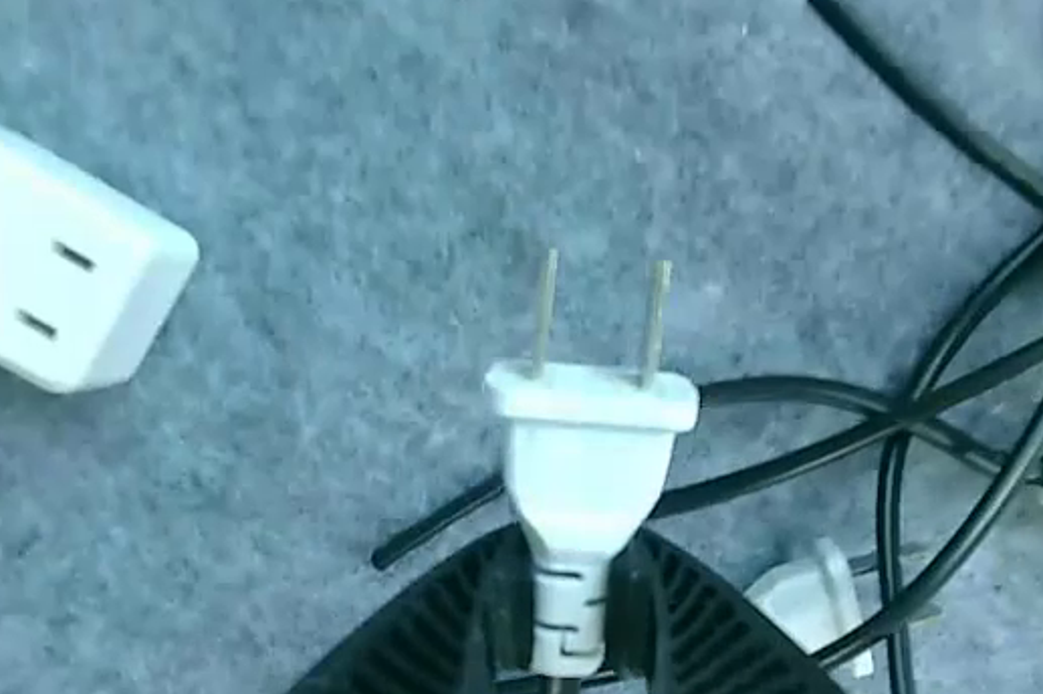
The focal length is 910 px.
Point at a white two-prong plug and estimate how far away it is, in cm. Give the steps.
Location: (594, 430)
Edges: (503, 475), (672, 448)
Span in pixels = sqrt((672 - 503)^2 + (475 - 448)^2) = 171 px
Actual span ≈ 2.2 cm
Distance = focal length * actual span / span in pixels = 910 * 2.2 / 171 = 11.7 cm
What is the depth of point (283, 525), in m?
0.163
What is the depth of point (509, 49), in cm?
15.7
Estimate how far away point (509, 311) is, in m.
0.162
